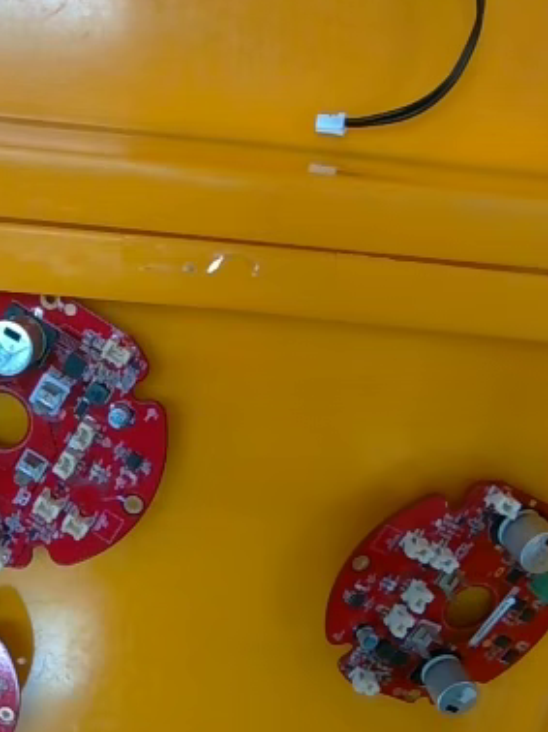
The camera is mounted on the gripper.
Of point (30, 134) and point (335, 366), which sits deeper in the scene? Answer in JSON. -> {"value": "point (335, 366)"}
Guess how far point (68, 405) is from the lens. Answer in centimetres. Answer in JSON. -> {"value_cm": 23}
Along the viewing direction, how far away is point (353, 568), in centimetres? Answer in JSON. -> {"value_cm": 26}
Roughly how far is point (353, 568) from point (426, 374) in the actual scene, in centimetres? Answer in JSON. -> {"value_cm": 7}
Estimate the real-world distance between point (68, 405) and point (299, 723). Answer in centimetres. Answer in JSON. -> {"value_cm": 16}
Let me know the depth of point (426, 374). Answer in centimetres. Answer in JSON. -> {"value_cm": 25}
